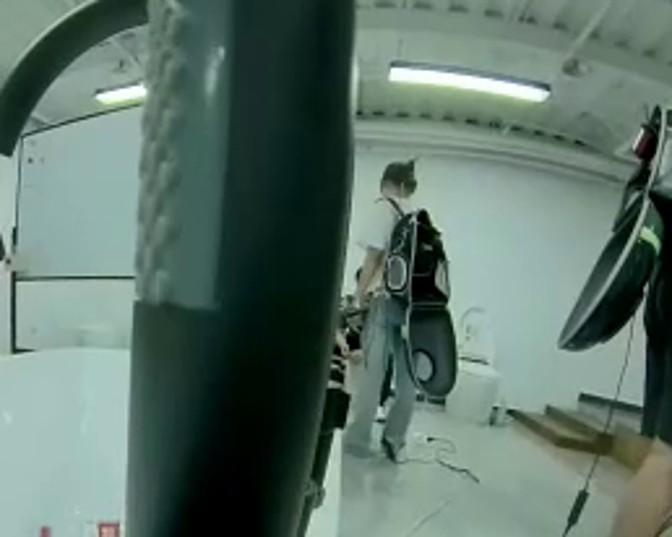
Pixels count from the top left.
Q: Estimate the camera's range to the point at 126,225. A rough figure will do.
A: I'd say 2.28 m.
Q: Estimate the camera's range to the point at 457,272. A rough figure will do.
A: I'd say 5.11 m.
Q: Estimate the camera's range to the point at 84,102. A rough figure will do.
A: I'd say 4.08 m.
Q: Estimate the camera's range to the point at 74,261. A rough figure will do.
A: I'd say 2.22 m.
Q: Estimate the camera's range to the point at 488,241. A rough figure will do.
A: I'd say 5.19 m.
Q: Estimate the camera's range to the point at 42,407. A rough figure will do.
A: I'd say 0.77 m.
